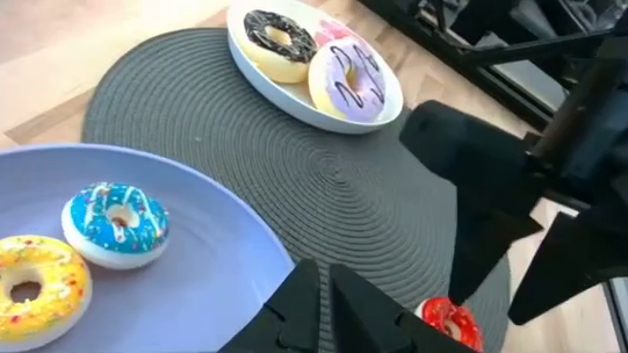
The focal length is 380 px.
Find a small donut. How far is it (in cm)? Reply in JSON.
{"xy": [5, 325], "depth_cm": 14.5}
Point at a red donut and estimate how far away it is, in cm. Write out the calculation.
Position in the image: (448, 317)
Opposite edges: (423, 302), (479, 334)
Size in pixels = √((479 - 423)² + (334 - 302)²) = 64 px
Real size ≈ 4.3 cm
Distance from the camera = focal length × real size / size in pixels = 380 × 4.3 / 64 = 25.5 cm
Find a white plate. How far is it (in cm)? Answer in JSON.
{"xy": [288, 96], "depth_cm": 31.2}
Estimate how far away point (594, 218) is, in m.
0.178
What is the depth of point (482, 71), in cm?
58.1
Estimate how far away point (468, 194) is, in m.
0.204
